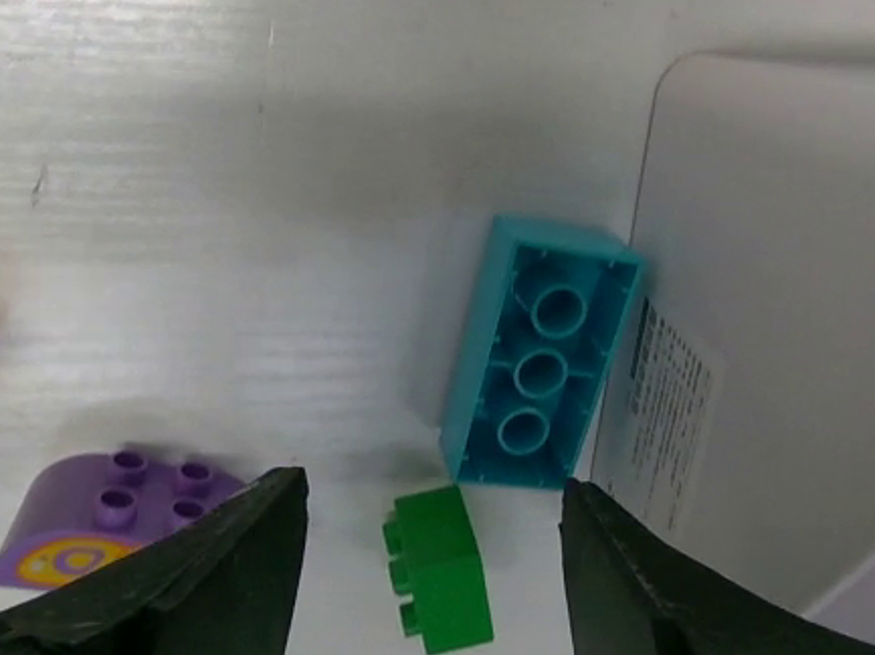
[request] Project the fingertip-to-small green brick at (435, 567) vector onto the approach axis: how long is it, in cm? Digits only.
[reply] 1.3
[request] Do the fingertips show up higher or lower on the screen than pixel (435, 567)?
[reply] higher
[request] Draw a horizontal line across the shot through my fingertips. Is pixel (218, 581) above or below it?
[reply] below
